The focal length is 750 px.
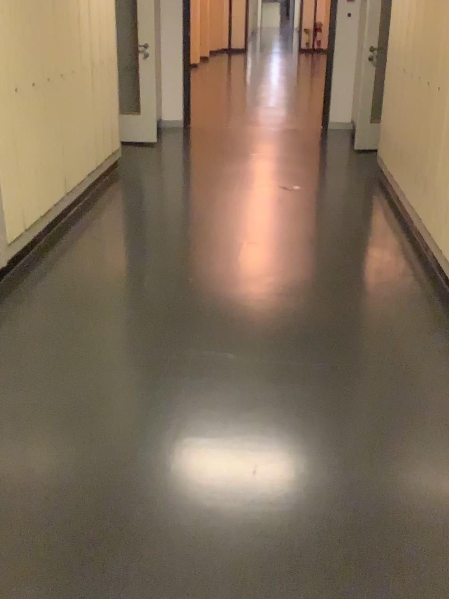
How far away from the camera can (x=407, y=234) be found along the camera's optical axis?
4.97 m

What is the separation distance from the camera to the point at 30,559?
1.99 meters

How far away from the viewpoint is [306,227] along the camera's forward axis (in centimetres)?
499

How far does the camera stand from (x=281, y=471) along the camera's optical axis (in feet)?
7.90

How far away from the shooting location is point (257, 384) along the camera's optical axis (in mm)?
2959

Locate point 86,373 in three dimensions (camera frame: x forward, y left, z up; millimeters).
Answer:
(3024, 566, -305)

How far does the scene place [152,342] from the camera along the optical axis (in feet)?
10.9

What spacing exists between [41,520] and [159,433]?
0.59 m

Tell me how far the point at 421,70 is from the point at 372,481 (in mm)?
3245

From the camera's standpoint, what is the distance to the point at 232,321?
139 inches

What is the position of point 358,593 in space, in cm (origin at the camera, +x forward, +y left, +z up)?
(192, -34, -75)

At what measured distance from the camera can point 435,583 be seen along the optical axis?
6.42ft

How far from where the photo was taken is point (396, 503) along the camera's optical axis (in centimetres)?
226

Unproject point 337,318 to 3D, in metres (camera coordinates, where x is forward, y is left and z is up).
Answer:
(3.58, -0.54, -0.09)

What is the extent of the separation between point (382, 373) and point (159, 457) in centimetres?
106
